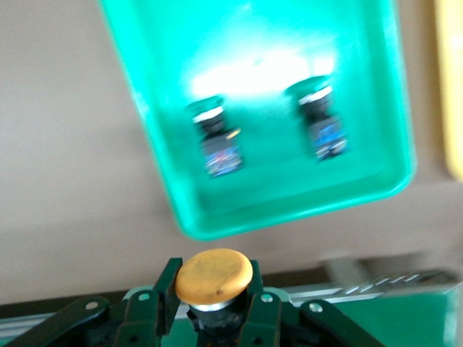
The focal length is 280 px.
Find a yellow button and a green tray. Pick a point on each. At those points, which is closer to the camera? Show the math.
Yellow button: pixel (215, 275), depth ≈ 13.3 cm
Green tray: pixel (190, 50), depth ≈ 28.5 cm
Depths: 13.3 < 28.5
Closer to the camera: yellow button
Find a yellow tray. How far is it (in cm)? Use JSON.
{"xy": [447, 27], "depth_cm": 24.7}
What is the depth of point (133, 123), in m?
0.31
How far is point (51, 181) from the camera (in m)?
0.33
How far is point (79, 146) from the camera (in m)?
0.32
